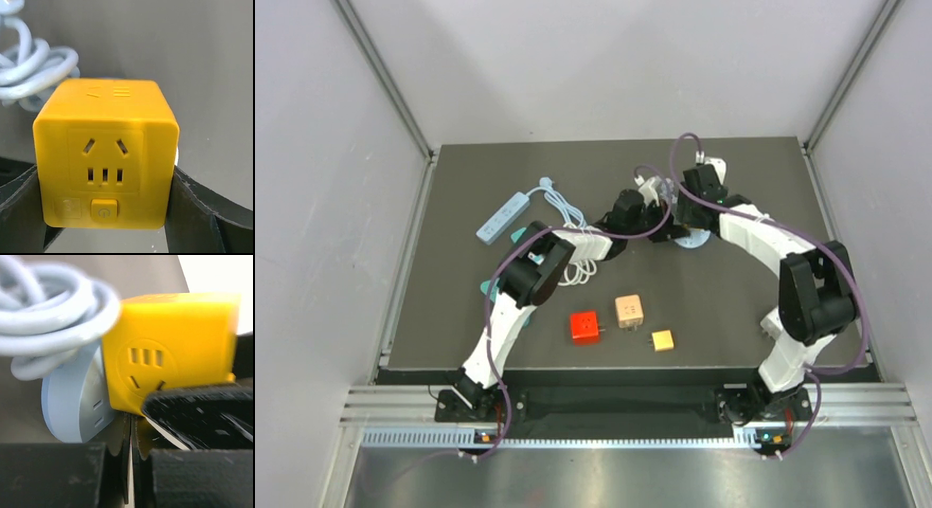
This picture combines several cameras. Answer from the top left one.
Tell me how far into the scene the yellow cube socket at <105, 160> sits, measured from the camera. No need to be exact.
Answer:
4 in
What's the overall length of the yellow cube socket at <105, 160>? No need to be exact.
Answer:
3 in
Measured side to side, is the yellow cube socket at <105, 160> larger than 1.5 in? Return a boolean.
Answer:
true
